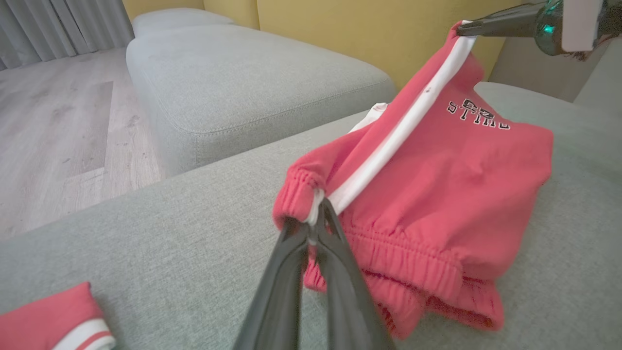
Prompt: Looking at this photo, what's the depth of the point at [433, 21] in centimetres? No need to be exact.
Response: Estimated at 53 centimetres.

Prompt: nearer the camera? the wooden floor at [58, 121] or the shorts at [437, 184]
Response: the shorts

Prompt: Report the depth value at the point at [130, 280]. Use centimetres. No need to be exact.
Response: About 15 centimetres from the camera.

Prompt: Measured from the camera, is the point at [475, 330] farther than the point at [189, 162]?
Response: no

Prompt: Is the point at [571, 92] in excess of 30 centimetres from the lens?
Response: yes

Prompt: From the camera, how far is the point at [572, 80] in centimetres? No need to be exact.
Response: The depth is 58 centimetres.

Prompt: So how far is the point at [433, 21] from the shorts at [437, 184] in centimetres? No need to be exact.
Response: 57 centimetres or so.

